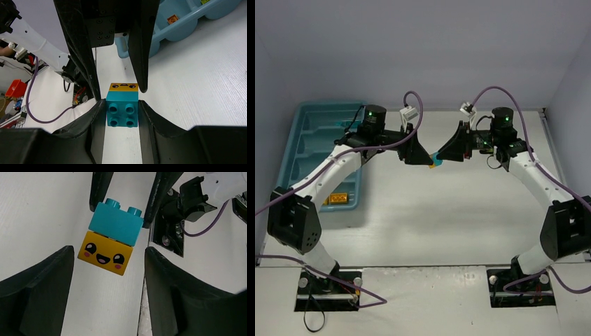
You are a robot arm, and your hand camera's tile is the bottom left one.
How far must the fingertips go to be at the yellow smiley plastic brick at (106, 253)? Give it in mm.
About 16 millimeters.

